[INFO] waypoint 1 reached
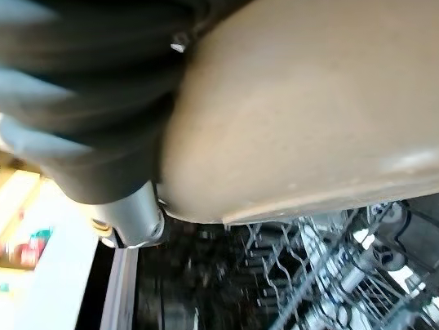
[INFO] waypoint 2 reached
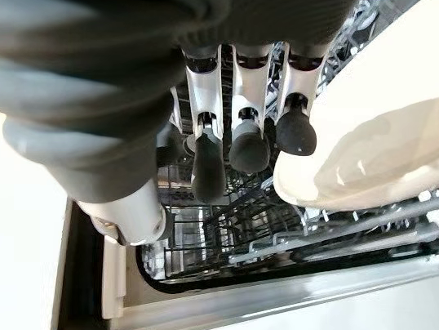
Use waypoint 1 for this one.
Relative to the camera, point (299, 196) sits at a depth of 2.8 inches.
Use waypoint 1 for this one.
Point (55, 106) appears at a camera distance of 1.8 inches.
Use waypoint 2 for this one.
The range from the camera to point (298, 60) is 4.8 inches.
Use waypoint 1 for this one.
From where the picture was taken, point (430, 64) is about 2.0 inches away.
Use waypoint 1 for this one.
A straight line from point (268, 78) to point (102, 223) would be 2.4 inches long.
